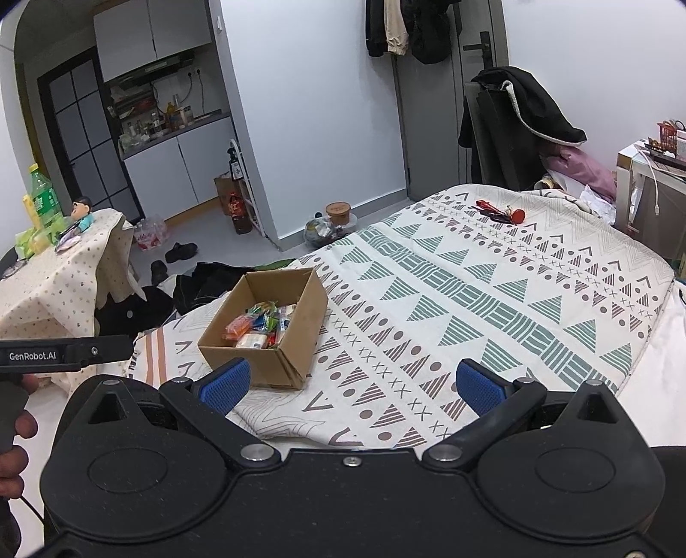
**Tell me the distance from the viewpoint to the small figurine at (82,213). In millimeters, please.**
605

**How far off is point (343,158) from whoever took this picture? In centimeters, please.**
173.4

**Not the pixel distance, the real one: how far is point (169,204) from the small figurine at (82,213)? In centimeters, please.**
202.0

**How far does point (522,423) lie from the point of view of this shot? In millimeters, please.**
71

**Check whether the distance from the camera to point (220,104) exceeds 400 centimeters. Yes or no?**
No

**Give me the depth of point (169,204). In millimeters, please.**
2371

